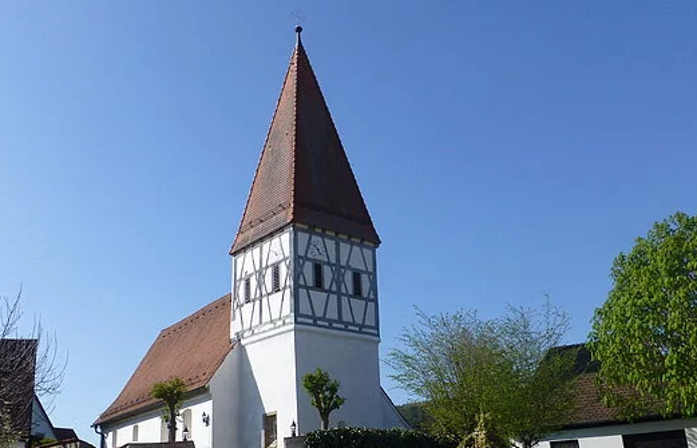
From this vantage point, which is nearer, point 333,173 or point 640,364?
point 640,364

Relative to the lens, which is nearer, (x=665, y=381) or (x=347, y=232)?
(x=665, y=381)

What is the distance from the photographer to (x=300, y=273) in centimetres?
2533

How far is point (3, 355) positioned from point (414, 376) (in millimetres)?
11768

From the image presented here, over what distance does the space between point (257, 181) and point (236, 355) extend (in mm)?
7445

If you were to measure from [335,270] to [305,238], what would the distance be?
166 cm

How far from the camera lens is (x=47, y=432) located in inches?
1334

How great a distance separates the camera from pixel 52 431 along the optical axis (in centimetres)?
3441

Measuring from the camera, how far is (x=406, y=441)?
689 inches

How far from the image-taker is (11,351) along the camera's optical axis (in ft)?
63.8

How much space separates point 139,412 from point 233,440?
23.2ft

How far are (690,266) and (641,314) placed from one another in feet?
6.11

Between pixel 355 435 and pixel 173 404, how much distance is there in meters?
6.49

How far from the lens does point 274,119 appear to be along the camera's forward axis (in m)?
31.0

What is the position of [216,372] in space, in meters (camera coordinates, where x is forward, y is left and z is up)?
(25.49, 4.78, -5.36)

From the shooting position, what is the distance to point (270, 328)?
25.3m

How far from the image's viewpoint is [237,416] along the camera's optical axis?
25596 millimetres

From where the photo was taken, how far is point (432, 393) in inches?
834

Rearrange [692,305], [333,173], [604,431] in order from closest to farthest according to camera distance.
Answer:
1. [692,305]
2. [604,431]
3. [333,173]

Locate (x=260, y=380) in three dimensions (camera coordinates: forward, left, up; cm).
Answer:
(2511, 314, -555)

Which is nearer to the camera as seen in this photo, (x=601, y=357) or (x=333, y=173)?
(x=601, y=357)

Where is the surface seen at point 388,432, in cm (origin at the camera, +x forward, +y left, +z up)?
(1752, -99, -515)

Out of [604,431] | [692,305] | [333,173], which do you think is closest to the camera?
[692,305]
